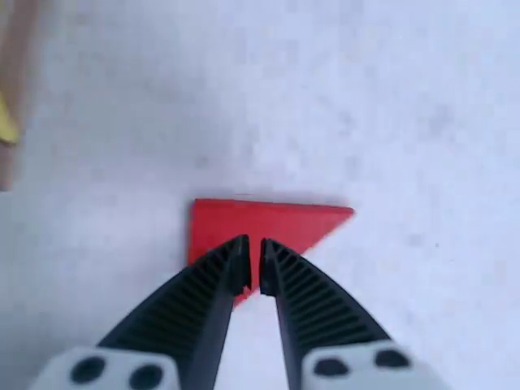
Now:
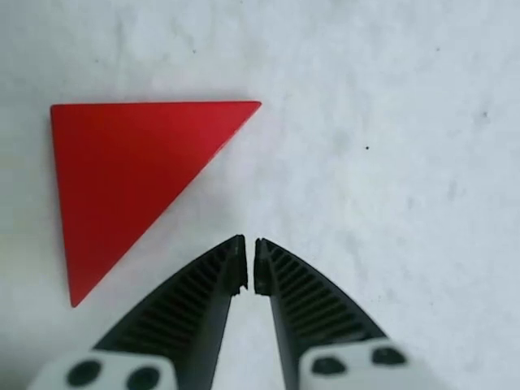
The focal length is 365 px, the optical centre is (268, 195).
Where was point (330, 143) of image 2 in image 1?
[407, 240]
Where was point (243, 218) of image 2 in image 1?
hidden
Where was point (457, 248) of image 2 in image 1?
[504, 334]
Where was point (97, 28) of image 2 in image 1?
[232, 136]
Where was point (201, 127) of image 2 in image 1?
[304, 224]
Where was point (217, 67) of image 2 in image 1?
[322, 172]
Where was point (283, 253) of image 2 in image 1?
on the gripper
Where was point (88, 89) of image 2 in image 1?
[219, 183]
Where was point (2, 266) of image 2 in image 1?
hidden
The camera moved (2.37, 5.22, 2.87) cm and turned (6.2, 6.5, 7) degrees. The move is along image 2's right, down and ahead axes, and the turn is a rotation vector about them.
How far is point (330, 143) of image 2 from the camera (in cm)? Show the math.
In image 1: (407, 240)
Lens distortion: small
With the camera's turn undone = (407, 240) rotated by (-6.2, -6.5, -7) degrees = (370, 264)
Disparity in y = 264 - 143 = 121 px
Pixels from centre = 264 - 195 = 69 px
Depth = (focal length * move down - pixels from centre * move ahead) / disparity = (365 * 5.22 - 69 * 2.87) / 121 = (1905.3 - 198.03) / 121 = 1707.27 / 121 = 14.1 cm
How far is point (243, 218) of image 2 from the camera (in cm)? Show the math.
In image 1: hidden, so can't triangulate
Depth by eye: about 14.1 cm
